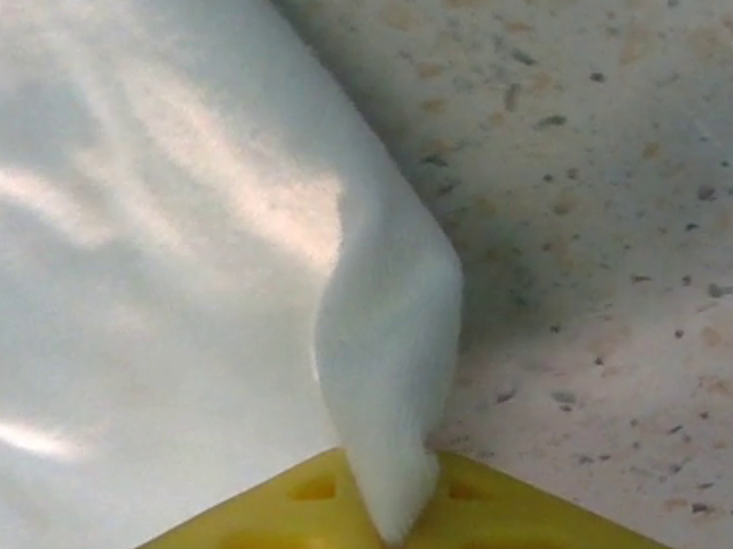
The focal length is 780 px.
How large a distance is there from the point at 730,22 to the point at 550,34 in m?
0.019

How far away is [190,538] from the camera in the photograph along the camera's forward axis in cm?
7.2

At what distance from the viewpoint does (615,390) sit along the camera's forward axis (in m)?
0.107

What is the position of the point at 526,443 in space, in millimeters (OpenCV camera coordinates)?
(23, 24, 115)

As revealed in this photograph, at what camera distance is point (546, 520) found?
74mm

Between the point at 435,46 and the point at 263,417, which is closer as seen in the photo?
the point at 435,46

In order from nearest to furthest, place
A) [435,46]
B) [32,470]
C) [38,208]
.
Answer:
1. [435,46]
2. [38,208]
3. [32,470]

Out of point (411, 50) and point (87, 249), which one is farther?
point (87, 249)

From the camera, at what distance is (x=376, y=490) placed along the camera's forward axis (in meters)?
0.081

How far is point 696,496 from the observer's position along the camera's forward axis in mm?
115

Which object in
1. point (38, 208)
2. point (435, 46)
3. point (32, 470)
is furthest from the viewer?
point (32, 470)

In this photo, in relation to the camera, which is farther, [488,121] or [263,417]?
[263,417]

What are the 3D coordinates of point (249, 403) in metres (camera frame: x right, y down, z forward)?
(-0.017, 0.019, 0.118)

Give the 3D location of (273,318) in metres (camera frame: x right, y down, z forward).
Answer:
(-0.013, 0.006, 0.109)

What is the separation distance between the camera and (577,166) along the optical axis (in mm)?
92

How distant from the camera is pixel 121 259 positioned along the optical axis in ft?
0.361

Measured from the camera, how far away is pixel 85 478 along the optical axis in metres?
0.133

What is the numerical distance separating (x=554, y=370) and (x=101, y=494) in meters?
0.079

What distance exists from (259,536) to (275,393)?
0.142ft

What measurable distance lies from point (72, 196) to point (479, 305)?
57mm

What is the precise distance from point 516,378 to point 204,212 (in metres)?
0.048

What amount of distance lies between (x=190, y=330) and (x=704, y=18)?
0.079 meters

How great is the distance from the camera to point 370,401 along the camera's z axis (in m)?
0.093
